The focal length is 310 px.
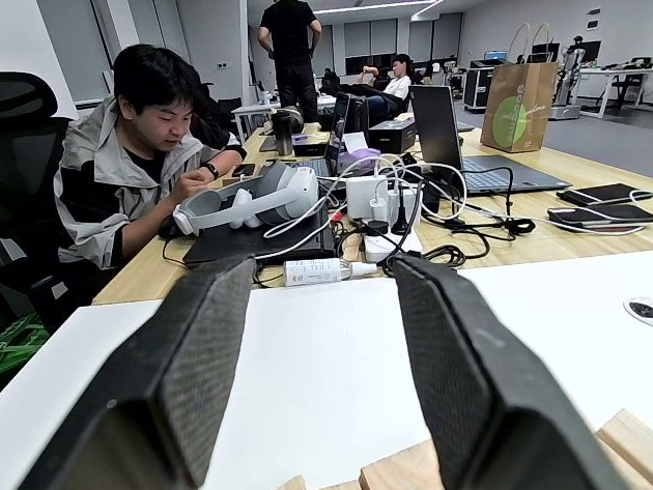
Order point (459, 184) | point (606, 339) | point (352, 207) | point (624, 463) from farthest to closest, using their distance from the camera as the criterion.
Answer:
1. point (459, 184)
2. point (352, 207)
3. point (606, 339)
4. point (624, 463)

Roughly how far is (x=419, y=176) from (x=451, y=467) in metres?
0.641

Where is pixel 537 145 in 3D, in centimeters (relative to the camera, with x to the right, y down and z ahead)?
(74.4, -34.9, 112.5)

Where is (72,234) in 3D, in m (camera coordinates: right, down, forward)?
(-0.658, -0.026, 0.812)

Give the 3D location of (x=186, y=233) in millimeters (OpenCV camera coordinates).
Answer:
(-277, -22, 620)

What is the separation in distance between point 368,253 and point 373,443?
0.989ft

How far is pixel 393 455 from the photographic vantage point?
0.226m

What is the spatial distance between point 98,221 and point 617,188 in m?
1.268

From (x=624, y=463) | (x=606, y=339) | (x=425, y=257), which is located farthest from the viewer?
(x=425, y=257)

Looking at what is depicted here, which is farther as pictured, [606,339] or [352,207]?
[352,207]

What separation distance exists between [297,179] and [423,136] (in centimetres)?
56.1

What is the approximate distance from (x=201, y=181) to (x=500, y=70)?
1.098m

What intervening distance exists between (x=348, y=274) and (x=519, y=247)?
0.307 metres

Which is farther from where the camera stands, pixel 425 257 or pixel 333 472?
pixel 425 257

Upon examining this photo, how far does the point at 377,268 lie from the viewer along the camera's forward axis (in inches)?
19.66

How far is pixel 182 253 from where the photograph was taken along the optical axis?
0.609 meters

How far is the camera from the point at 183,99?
0.856m

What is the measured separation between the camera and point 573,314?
373mm

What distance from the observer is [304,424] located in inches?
10.87

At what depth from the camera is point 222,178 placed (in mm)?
1114

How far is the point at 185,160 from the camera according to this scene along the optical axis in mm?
990

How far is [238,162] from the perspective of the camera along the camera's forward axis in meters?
1.226

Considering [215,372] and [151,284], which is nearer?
[215,372]
